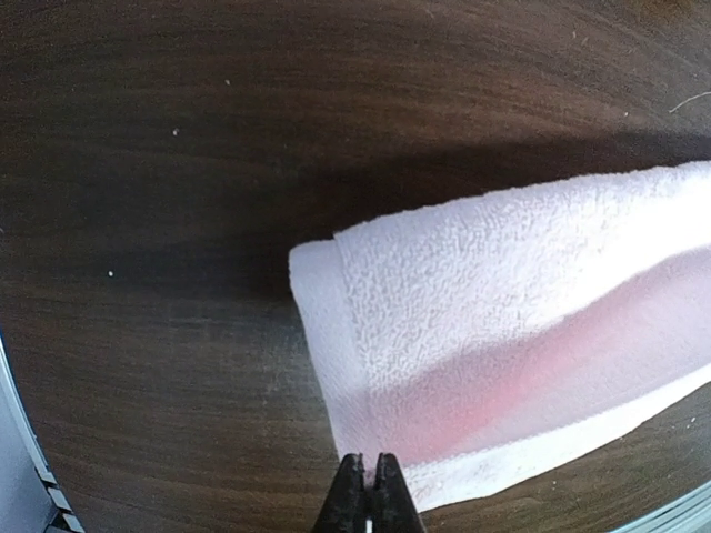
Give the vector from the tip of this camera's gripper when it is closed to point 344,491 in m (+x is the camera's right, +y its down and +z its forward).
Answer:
(-0.005, -0.006, -0.020)

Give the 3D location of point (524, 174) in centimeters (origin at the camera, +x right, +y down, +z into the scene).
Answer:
(6.5, -4.2, 13.8)

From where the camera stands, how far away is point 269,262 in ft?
0.444

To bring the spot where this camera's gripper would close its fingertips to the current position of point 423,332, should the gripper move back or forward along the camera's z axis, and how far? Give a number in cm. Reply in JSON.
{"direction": "forward", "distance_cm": 4.2}

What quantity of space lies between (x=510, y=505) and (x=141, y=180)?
26.7 centimetres

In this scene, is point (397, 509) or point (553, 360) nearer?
point (397, 509)

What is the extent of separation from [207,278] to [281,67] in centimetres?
8.3

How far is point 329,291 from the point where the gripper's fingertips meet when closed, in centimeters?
6.2

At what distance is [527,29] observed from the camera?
12.1cm

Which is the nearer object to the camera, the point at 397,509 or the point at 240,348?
the point at 397,509

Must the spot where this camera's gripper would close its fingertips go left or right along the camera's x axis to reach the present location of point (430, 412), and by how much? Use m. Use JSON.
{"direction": "right", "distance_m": 0.025}

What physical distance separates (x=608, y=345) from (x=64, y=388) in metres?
0.270

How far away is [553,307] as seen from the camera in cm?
14.6

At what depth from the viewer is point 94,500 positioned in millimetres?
159

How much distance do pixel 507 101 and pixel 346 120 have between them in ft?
0.211

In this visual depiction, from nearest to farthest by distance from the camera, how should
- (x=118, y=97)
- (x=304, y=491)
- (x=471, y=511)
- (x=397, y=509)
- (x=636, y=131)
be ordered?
(x=397, y=509)
(x=118, y=97)
(x=636, y=131)
(x=304, y=491)
(x=471, y=511)

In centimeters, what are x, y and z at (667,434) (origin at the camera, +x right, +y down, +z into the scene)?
(23.8, 12.3, 21.0)

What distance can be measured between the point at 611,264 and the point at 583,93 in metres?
0.078

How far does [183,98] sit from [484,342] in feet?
0.483

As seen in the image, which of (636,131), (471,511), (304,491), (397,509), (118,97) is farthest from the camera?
(471,511)

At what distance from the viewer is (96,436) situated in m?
0.147

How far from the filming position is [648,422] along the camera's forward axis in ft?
0.653

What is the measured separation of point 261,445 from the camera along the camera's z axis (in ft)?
0.519

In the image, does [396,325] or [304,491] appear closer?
[396,325]

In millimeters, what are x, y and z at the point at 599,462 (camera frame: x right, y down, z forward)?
(161, 127, 201)

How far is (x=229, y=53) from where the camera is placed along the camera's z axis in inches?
4.40

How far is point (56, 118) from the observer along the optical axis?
0.106 m
